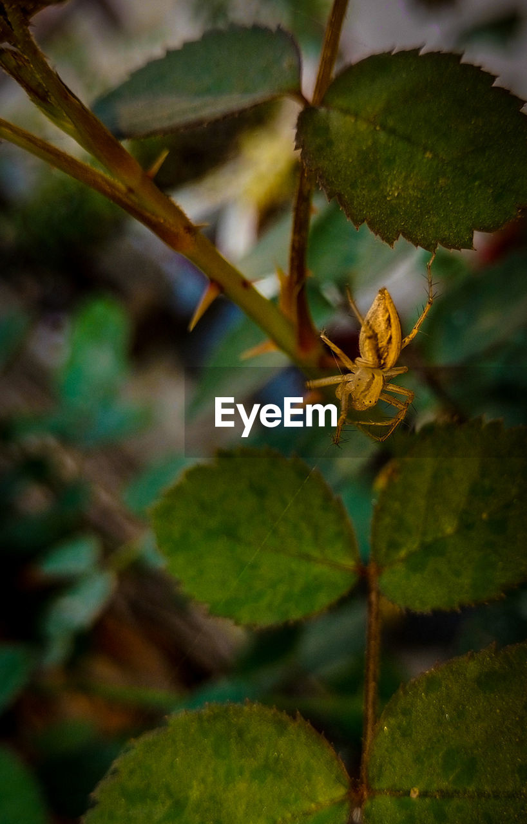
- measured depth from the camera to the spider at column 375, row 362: 7.5 centimetres.
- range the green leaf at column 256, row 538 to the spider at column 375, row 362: 2.2 centimetres.
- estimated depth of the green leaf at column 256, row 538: 8.2 centimetres.
